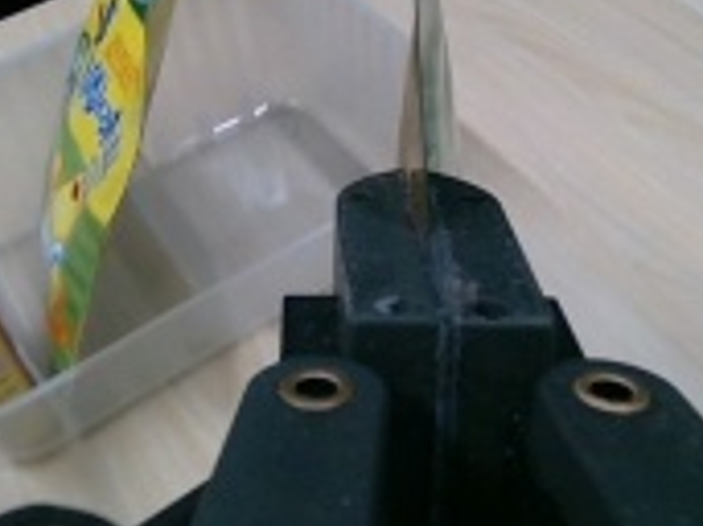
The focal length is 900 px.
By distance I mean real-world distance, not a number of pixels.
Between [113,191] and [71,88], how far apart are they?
0.301 ft

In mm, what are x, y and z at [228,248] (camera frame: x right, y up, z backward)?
(-60, 8, -432)

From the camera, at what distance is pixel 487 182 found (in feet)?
1.455

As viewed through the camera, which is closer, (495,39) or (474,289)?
(474,289)

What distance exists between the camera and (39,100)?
40.9 cm

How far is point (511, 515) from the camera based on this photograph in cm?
8.2

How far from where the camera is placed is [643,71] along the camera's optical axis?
1.584 feet

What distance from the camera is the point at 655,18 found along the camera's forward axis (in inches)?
20.11

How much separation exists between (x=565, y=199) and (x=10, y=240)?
0.902ft

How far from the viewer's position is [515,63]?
1.634ft

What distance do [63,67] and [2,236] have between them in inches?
3.71

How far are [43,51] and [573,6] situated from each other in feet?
1.009

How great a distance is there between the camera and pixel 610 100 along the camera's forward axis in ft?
1.546

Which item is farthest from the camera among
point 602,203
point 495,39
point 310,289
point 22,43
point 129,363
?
point 22,43

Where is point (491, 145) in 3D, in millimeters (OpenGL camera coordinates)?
(71, 61, -459)

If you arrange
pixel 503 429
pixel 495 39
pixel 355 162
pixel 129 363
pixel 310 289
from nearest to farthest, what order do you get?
pixel 503 429 → pixel 129 363 → pixel 310 289 → pixel 355 162 → pixel 495 39

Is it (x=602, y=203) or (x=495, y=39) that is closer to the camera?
(x=602, y=203)

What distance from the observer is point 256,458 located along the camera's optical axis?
0.064 meters

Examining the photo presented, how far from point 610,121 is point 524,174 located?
0.059m

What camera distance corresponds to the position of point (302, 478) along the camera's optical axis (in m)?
0.062

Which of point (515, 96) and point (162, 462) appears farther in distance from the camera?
point (515, 96)

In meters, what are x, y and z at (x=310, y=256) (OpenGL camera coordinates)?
(-0.017, 0.003, -0.371)

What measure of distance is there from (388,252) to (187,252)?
351 mm
